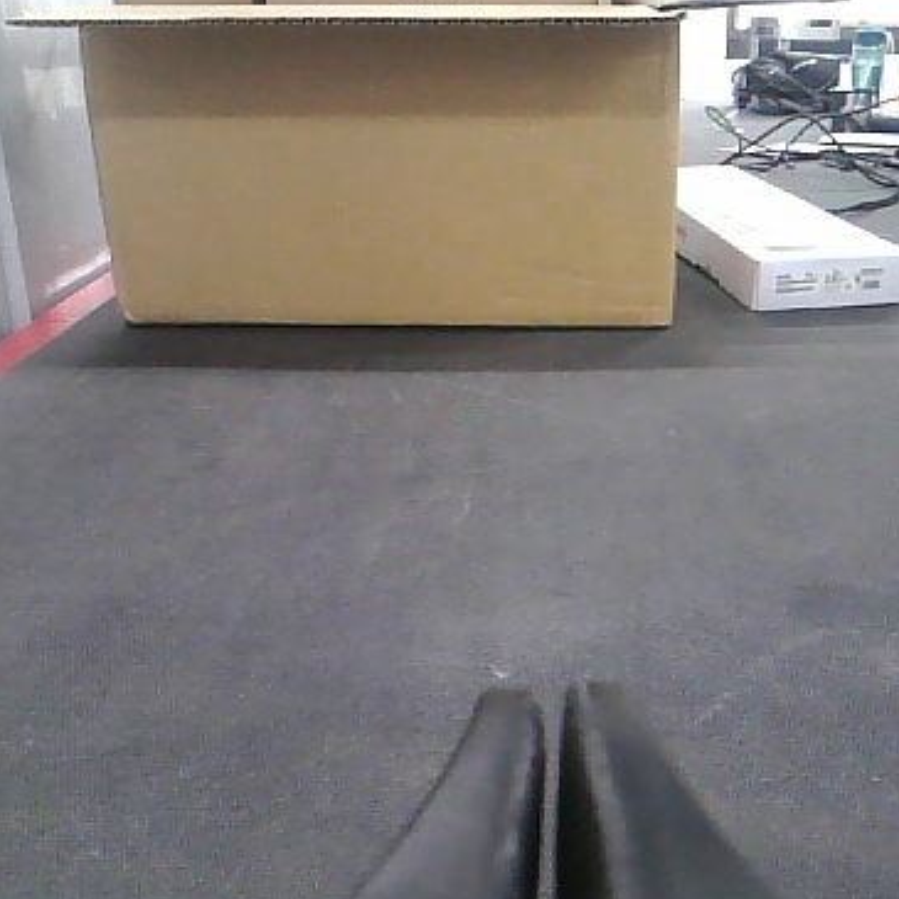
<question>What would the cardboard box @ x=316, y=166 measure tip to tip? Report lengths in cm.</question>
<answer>44.4</answer>
